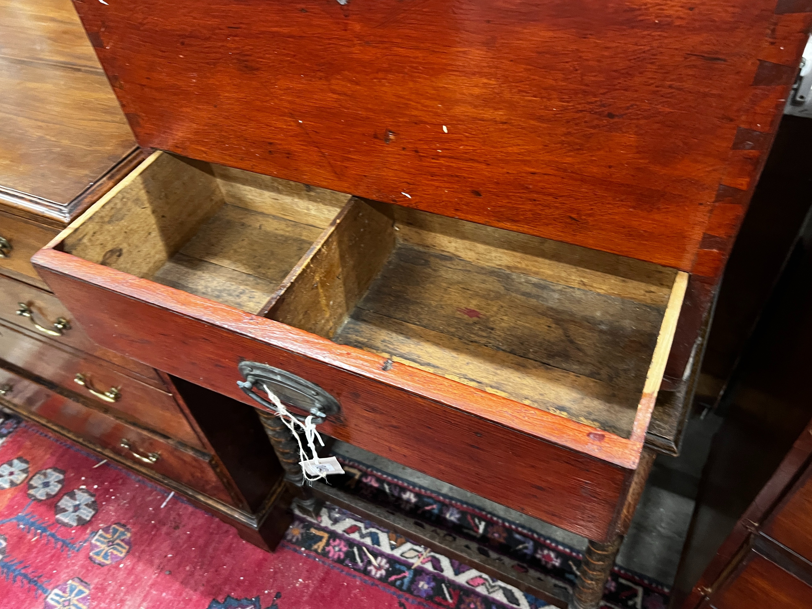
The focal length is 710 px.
[INFO] distance camera to the turned wooden leg at (290, 463): 97.6cm
[INFO] range the white string tag at (310, 439) to the turned wooden leg at (290, 463): 32.8cm
[INFO] the drawer at (385, 327) farther than the point at (736, 205) by: 25.2cm
[INFO] the point at (502, 372) vs the point at (265, 15) farther: the point at (502, 372)
[INFO] sensor-to-white string tag at (310, 439) distance: 66.9cm
[INFO] point-to-point distance the point at (736, 205)–the drawer at (385, 327): 38.2cm
[INFO] range the point at (265, 15) to the point at (231, 141): 15.2cm
